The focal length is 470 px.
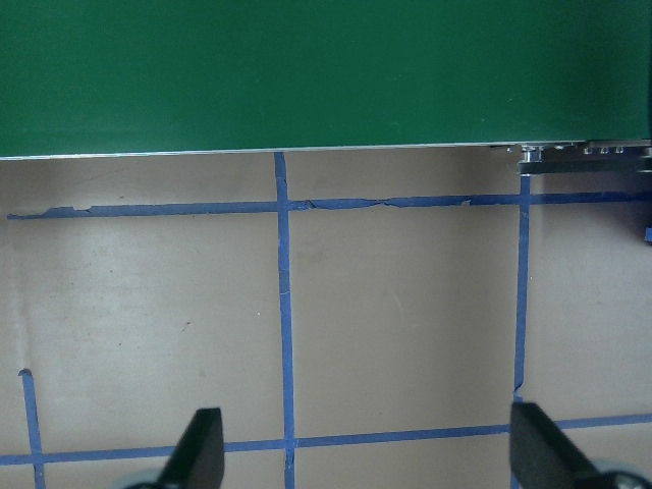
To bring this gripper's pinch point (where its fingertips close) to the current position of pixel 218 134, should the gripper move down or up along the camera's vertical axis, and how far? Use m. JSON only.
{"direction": "up", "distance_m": 0.143}

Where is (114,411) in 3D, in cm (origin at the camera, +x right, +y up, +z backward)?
(-20.8, -16.2, -46.0)

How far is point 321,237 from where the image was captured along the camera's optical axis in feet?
1.492

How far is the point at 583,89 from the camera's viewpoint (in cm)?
38.3

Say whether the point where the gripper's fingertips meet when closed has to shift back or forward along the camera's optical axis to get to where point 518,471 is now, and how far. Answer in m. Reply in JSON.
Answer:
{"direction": "back", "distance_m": 0.022}

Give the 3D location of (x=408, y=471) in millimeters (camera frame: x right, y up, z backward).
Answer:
(83, -236, -493)

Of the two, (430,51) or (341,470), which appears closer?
(430,51)

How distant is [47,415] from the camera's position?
0.455 m

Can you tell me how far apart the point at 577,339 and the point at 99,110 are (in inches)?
19.41

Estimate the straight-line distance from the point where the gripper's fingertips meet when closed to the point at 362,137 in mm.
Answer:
258

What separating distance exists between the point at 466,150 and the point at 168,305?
0.321m

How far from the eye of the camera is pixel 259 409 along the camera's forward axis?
18.57 inches

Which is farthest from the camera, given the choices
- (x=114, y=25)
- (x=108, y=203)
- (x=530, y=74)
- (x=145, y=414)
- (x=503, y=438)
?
(x=503, y=438)

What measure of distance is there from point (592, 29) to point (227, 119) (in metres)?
0.300

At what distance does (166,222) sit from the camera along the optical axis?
0.441m

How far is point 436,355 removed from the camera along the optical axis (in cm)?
47.9

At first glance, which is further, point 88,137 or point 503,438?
point 503,438

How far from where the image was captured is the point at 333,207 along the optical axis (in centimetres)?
45.2

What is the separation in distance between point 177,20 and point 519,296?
15.62 inches

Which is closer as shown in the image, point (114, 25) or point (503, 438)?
point (114, 25)

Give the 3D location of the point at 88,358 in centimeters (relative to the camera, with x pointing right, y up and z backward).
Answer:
(-22.9, -10.8, -45.1)

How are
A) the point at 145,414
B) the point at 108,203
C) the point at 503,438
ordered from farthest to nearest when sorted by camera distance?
the point at 503,438 → the point at 145,414 → the point at 108,203

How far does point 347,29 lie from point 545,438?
328 millimetres

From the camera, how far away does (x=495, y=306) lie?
1.568ft

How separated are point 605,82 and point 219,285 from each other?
1.240 ft

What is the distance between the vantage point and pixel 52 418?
0.456 m

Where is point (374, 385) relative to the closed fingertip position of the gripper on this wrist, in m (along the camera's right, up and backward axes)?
(0.035, -0.085, -0.318)
